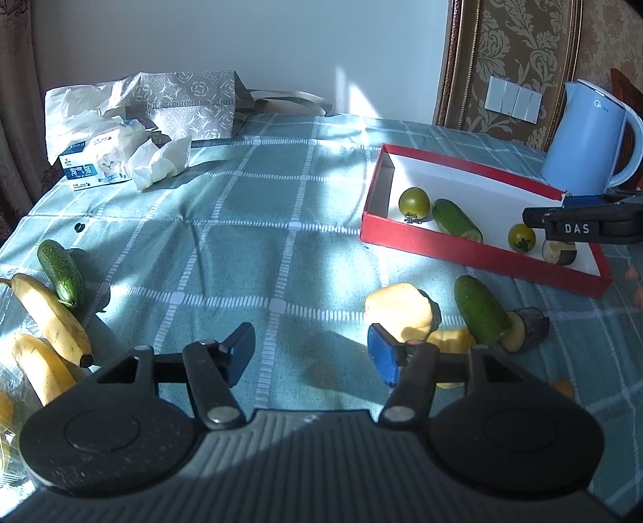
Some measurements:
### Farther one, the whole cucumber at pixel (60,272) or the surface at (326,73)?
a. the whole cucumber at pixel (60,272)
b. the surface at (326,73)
b

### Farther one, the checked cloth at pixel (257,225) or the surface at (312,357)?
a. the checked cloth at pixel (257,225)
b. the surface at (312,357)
a

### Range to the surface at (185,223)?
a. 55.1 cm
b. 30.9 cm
b

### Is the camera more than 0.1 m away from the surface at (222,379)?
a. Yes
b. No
b

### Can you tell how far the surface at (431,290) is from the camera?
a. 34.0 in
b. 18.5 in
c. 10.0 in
c

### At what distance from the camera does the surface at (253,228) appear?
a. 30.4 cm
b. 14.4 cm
a

